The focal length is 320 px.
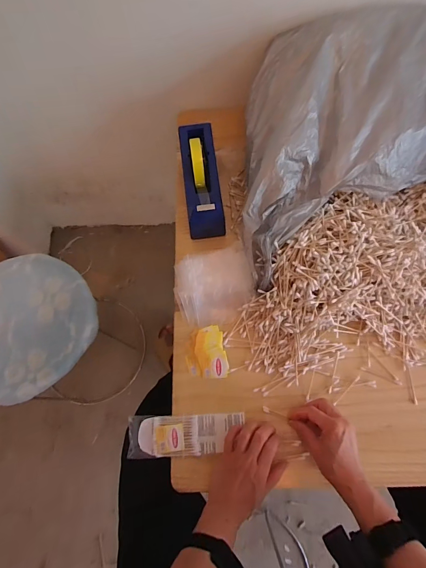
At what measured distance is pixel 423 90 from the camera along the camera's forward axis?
52.1 centimetres

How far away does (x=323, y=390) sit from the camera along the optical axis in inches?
21.33

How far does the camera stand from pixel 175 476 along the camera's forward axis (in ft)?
1.67

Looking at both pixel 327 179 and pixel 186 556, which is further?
pixel 327 179

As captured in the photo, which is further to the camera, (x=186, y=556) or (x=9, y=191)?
(x=9, y=191)

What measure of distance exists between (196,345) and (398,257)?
1.190 feet

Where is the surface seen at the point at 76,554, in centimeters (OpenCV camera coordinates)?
(-38.6, 76.2, 91.4)

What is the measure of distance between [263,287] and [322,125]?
285mm

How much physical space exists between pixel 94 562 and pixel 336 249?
3.418 feet

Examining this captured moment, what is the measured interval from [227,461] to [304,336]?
23.1 cm

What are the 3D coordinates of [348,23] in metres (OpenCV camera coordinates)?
(0.219, -0.421, 0.524)

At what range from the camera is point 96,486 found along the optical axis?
0.97 meters

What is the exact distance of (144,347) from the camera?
3.521 feet

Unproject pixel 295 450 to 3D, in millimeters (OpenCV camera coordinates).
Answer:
(130, 261, 509)

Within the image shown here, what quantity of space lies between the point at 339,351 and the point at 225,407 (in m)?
0.22

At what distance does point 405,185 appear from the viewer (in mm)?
548

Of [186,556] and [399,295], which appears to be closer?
[186,556]

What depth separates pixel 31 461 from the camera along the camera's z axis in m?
0.99

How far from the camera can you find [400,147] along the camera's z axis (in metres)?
0.52

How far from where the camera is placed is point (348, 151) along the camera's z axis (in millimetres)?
524

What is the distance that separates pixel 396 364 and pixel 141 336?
76.8 cm

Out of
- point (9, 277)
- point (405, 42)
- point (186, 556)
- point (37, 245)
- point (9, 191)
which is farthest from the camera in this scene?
point (37, 245)

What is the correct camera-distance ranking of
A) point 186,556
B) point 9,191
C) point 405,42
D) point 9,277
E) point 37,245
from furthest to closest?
point 37,245 → point 9,191 → point 9,277 → point 405,42 → point 186,556
